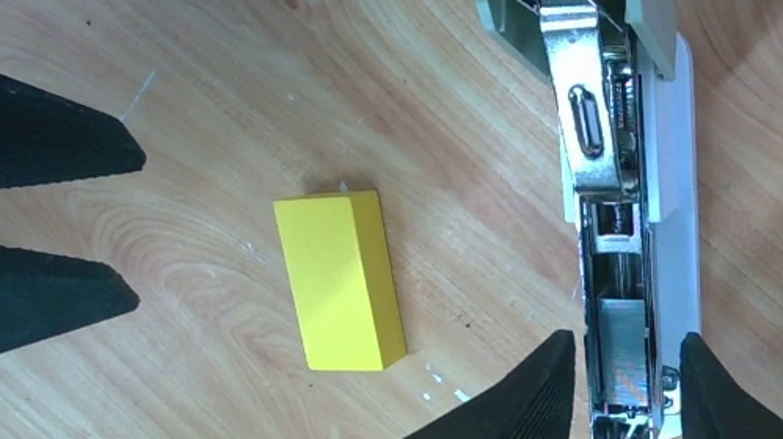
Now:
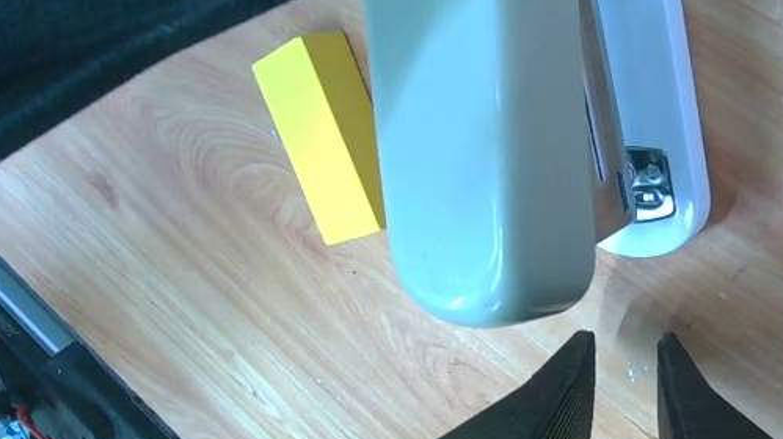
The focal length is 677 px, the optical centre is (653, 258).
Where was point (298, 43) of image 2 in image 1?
[345, 203]
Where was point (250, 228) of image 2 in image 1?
[177, 320]
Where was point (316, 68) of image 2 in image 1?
[356, 225]
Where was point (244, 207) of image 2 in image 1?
[175, 299]
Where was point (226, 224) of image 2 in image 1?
[141, 309]
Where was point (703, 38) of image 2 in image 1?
[718, 294]
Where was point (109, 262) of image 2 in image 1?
out of view
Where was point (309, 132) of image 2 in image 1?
[328, 274]
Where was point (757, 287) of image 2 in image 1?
out of view
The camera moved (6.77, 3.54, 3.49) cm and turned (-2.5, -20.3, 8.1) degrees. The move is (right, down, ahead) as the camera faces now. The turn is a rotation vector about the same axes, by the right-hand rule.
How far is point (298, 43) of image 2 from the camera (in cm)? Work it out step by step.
Match in image 1: (345, 203)
Lens distortion: small
With the camera's turn undone = (345, 203) rotated by (2.5, 20.3, -8.1) degrees = (596, 203)
Shift in x = 596 − 298 = 298 px
Pixels from centre = 596 − 653 = -57 px
Depth = (focal length × move right − pixels from centre × move ahead) ÷ shift = (677 × 6.77 − (-57) × 3.49) ÷ 298 = (4583.29 − (-198.93)) ÷ 298 = 4782.22 ÷ 298 = 16.0 cm
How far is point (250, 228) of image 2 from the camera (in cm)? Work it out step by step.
Match in image 1: (177, 320)
Lens distortion: small
With the camera's turn undone = (177, 320) rotated by (2.5, 20.3, -8.1) degrees = (483, 324)
Shift in x = 483 − 250 = 233 px
Pixels from centre = 483 − 653 = -170 px
Depth = (focal length × move right − pixels from centre × move ahead) ÷ shift = (677 × 6.77 − (-170) × 3.49) ÷ 233 = (4583.29 − (-593.3)) ÷ 233 = 5176.59 ÷ 233 = 22.2 cm
